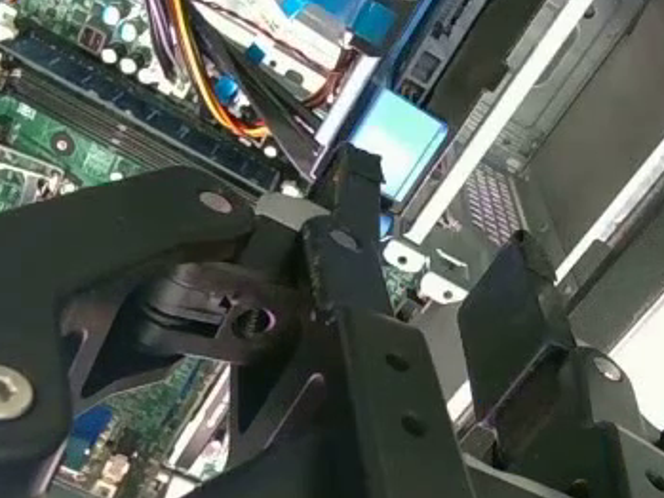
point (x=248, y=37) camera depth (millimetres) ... 307
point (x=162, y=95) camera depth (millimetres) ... 354
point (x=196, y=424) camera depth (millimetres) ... 359
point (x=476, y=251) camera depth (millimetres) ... 254
